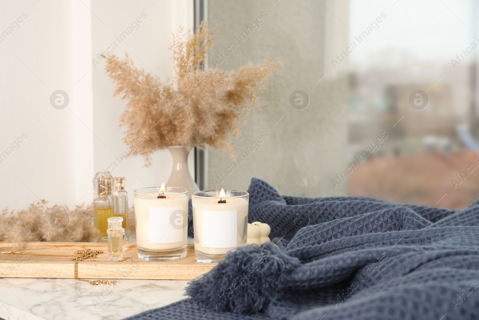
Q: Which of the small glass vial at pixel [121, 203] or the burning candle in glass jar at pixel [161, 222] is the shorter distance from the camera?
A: The burning candle in glass jar.
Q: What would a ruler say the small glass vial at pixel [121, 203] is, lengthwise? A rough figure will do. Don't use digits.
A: Ten centimetres.
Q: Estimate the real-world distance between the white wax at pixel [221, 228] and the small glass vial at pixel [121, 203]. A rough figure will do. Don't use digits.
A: Twenty-five centimetres.
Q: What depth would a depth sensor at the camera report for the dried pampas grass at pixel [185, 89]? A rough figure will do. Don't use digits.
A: Ninety-eight centimetres.
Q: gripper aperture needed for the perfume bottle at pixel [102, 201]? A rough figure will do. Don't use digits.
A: Three centimetres.
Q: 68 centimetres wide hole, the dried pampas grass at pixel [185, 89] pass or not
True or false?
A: True.
